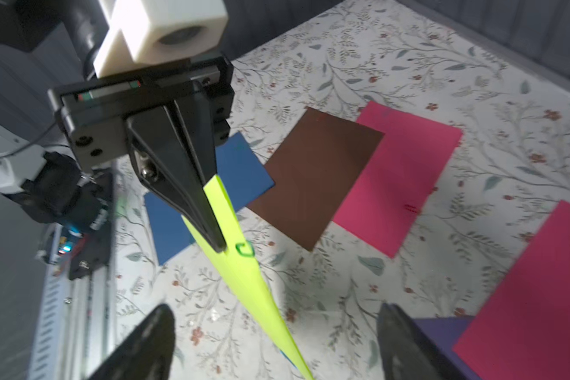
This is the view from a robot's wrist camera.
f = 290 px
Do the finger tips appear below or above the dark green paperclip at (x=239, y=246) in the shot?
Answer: below
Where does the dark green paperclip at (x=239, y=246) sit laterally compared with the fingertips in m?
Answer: left: 0.021
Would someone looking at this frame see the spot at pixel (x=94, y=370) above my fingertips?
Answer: no
